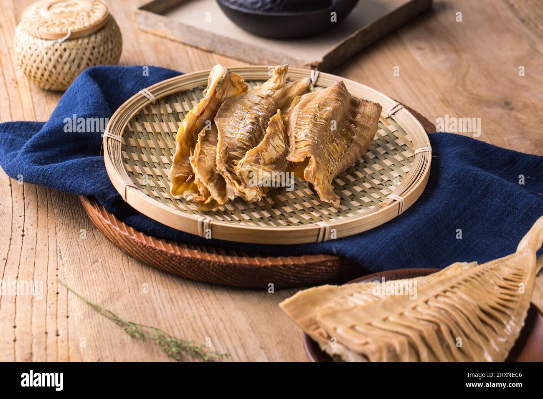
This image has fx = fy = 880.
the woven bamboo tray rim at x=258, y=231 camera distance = 28.7 in.
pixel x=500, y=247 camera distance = 30.5 in.
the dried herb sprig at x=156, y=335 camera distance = 27.7 in.
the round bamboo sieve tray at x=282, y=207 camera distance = 31.1 in.
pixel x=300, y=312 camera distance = 24.8 in.
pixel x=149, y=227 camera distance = 30.0 in.
